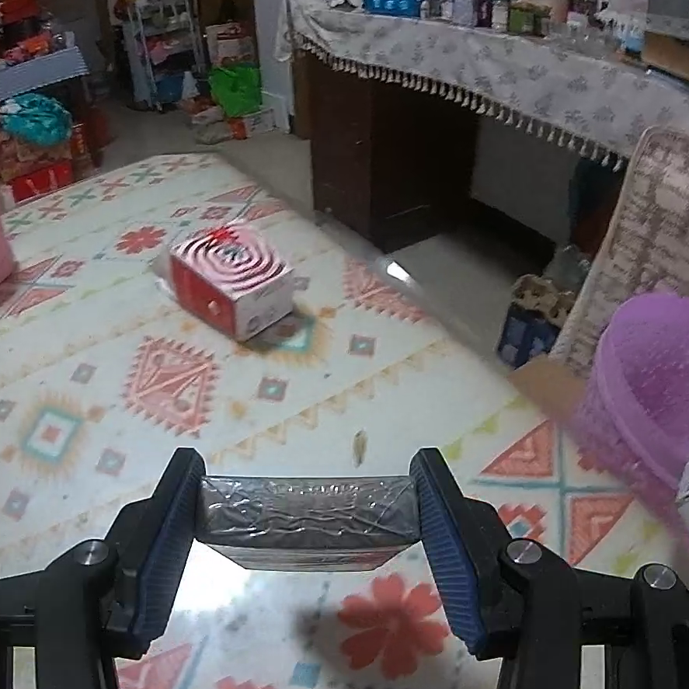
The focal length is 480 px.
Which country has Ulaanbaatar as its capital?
Mongolia
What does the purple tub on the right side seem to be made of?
Plastic
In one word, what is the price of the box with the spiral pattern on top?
Unknown
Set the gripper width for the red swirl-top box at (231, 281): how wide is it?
8.2 centimeters
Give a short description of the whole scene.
A gripper holds a silvery, shiny-faced object above a table with a colourful patterned covering, where a small box also sits. Behind it are a dark wooden desk draped with a tasselled cloth, a purple tub and a cluttered room with shelves and bags.
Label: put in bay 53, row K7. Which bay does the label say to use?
The label says to use bay 53.
